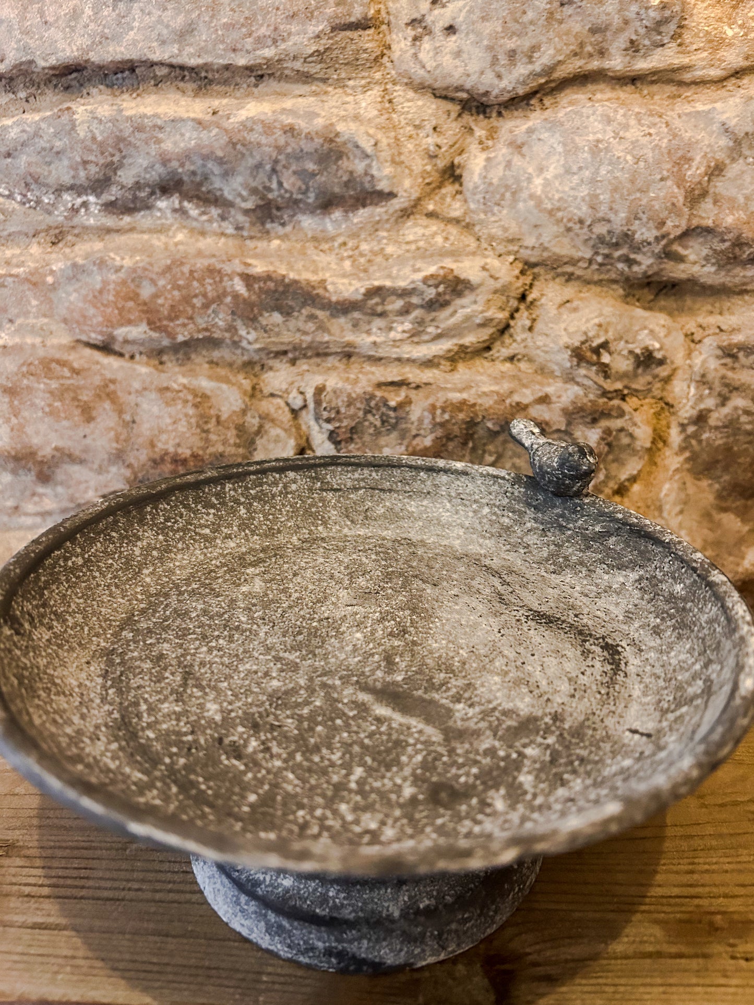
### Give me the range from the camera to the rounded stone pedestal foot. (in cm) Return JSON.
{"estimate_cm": 37.9}

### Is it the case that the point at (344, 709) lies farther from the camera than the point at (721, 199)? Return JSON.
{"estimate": false}

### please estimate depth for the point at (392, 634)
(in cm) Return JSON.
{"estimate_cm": 42.2}

